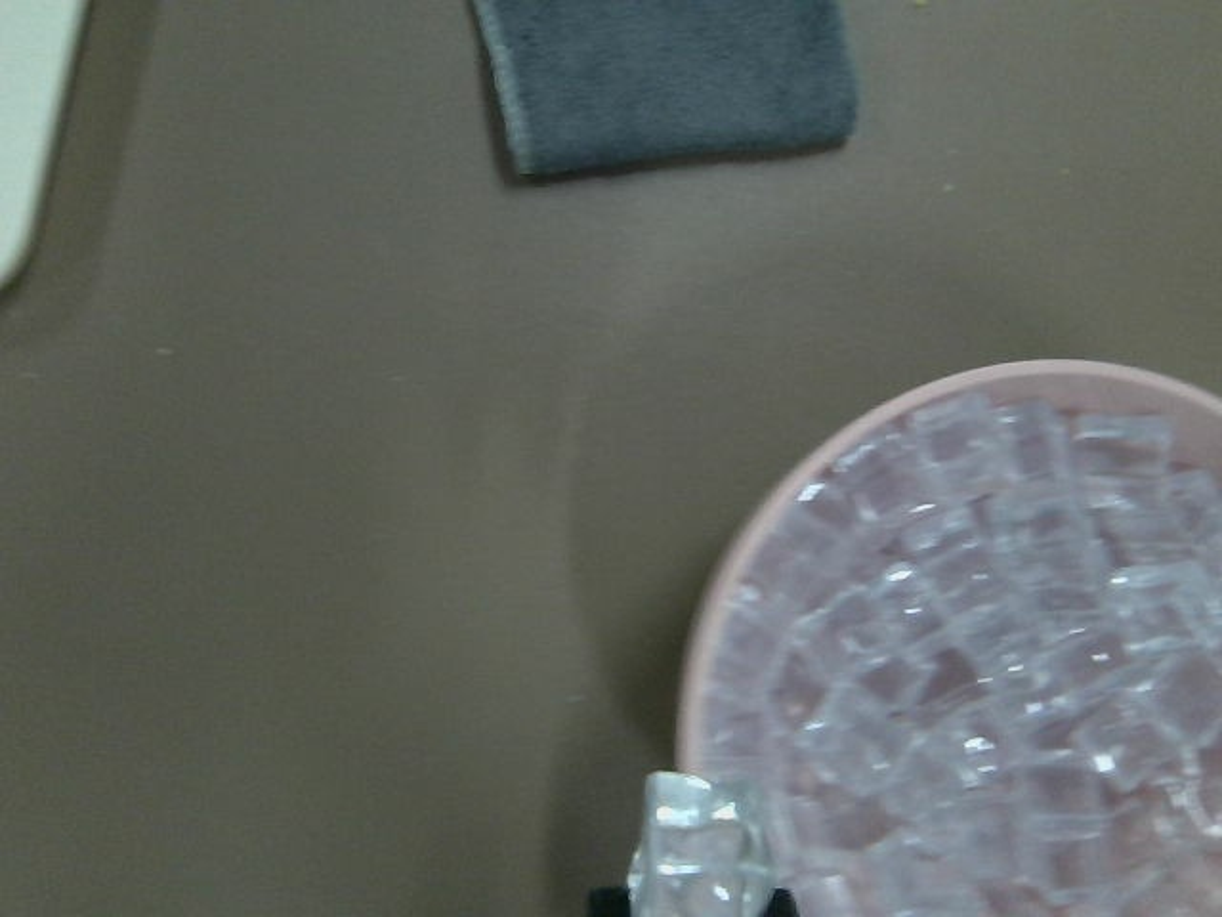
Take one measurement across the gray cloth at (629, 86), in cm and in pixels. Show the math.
Real size ≈ 12.3 cm
Edges: (497, 86), (854, 86)
Size in the image = 854 − 497 = 357 px
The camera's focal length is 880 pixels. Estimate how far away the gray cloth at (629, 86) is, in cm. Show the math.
Depth = focal length × real size / size in the image = 880 × 12.3 / 357 = 30.3 cm
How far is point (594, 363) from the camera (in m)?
0.30
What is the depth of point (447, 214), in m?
0.30
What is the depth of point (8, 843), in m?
0.28
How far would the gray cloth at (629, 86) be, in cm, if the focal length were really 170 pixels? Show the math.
Depth = focal length × real size / size in the image = 170 × 12.3 / 357 = 5.9 cm
